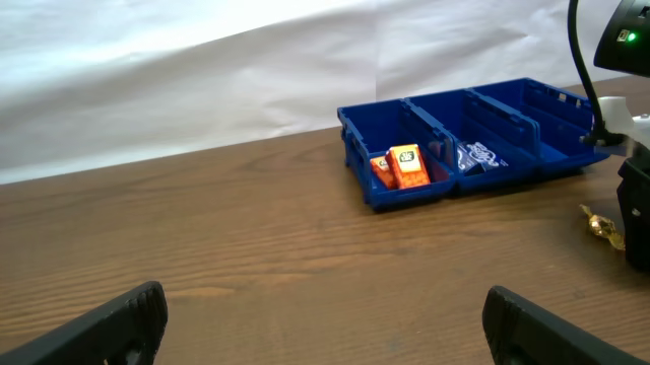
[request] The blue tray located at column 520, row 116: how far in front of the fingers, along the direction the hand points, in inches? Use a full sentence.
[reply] Ignoring sideways offset, the blue tray located at column 520, row 116 is ahead of the fingertips along the approach axis by 13 inches.
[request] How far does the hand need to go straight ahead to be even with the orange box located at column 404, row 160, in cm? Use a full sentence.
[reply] For the fingertips to be even with the orange box located at column 404, row 160, the arm must advance 30 centimetres.
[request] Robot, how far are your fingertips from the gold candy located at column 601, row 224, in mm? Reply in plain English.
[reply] Straight-line range from the fingertips to the gold candy located at column 601, row 224: 359 millimetres.
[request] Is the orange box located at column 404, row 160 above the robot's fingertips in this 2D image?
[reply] Yes.
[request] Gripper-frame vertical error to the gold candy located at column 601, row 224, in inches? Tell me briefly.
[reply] The gripper should go 4 inches down.
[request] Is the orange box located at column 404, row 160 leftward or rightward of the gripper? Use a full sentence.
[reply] The lateral correction needed for the orange box located at column 404, row 160 is to the right.
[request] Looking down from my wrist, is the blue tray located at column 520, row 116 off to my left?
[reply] No
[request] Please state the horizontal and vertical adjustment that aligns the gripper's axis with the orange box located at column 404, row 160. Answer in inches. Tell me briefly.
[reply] You'd move 3 inches right and 3 inches down.
